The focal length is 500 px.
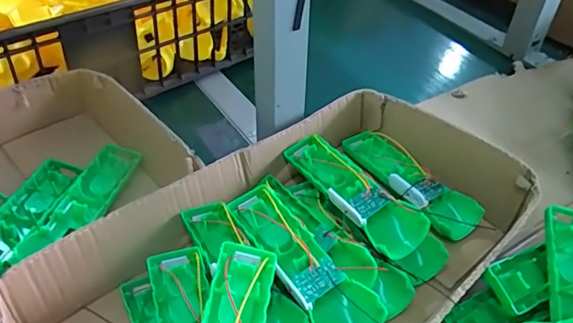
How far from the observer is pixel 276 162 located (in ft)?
1.72

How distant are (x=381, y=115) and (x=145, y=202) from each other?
0.28 m

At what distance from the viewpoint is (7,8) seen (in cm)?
49.4

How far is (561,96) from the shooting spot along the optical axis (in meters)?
0.69

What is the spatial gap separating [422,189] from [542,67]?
0.40 meters

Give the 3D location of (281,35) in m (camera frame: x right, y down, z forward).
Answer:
(-0.004, -0.118, 0.469)

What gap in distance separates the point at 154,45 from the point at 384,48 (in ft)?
2.76

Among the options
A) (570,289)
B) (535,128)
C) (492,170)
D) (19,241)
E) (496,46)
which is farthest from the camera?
(496,46)

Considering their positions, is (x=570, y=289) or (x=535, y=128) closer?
(x=570, y=289)

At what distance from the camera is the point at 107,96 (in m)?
0.57

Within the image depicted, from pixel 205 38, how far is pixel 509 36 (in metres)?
0.46

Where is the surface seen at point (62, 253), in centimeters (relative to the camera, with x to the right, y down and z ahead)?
(-17.1, 7.0, 38.2)

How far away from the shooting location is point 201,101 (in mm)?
695

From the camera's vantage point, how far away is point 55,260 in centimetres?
38.0

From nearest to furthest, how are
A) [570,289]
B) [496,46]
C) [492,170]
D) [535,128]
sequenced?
[570,289] < [492,170] < [535,128] < [496,46]

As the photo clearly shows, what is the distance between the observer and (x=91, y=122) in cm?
59.2

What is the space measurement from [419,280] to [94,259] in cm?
27.8

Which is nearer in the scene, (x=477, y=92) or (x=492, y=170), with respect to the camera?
(x=492, y=170)

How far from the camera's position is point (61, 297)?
39.6 centimetres

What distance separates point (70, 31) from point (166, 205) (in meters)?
0.23

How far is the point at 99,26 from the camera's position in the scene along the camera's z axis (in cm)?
55.1

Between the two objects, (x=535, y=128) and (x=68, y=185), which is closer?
(x=68, y=185)

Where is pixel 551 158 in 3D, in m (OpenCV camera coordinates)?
(0.325, -0.004, 0.614)
